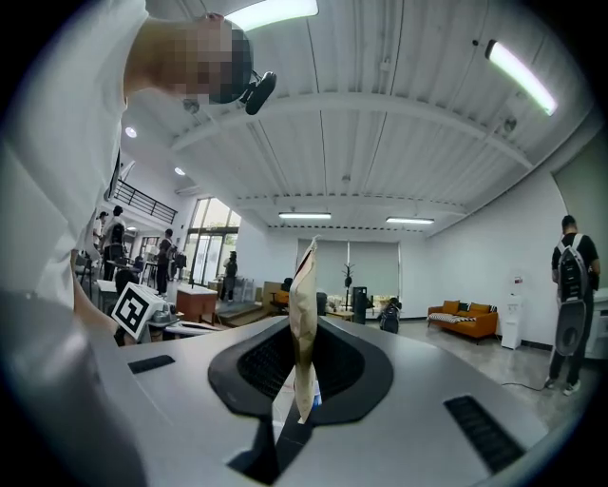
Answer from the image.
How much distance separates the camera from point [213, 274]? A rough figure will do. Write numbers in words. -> Five hundred twelve centimetres.
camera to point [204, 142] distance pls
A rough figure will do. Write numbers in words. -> One hundred fifty-eight centimetres.
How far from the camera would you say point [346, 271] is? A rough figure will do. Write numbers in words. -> Four hundred fifty-two centimetres.
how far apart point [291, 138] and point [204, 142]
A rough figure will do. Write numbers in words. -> One hundred thirty centimetres.
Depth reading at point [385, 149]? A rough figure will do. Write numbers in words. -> One hundred sixty-one centimetres.
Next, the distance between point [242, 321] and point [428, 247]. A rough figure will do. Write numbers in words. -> Five hundred ninety-five centimetres.
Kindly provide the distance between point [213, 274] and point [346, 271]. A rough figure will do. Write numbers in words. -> Five hundred six centimetres.
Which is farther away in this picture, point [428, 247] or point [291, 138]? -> Point [428, 247].
